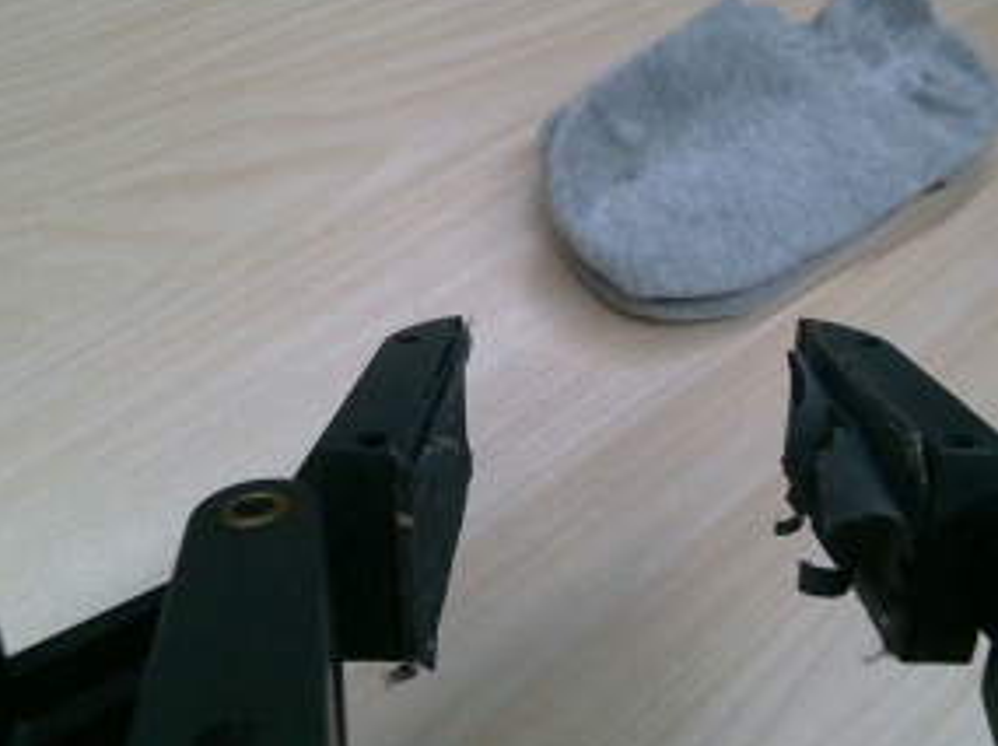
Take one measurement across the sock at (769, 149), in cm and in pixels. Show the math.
Real span: about 8.4 cm
Opposite edges: (694, 15), (836, 269)
Span in the image = sqrt((836 - 694)^2 + (269 - 15)^2) = 291 px
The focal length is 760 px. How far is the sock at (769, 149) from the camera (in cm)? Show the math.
Depth = focal length * real span / span in the image = 760 * 8.4 / 291 = 21.9 cm
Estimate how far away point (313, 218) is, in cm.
19.0
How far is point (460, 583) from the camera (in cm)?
14.6
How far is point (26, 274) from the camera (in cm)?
16.9
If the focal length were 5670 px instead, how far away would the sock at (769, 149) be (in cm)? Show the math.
Depth = focal length * real span / span in the image = 5670 * 8.4 / 291 = 163.7 cm
